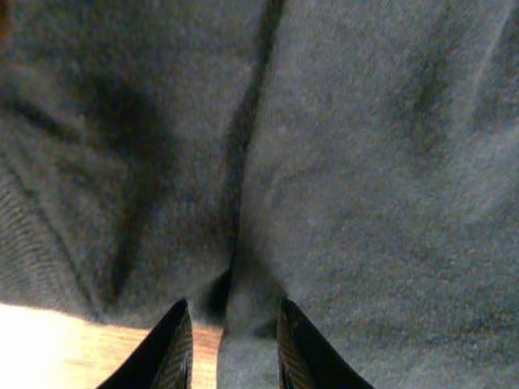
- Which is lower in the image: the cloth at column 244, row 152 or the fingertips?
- The fingertips.
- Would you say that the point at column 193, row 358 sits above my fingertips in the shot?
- No.
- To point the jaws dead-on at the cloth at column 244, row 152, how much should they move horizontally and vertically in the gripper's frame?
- 3mm right and 40mm up.
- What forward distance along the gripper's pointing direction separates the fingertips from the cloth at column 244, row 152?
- 20mm.
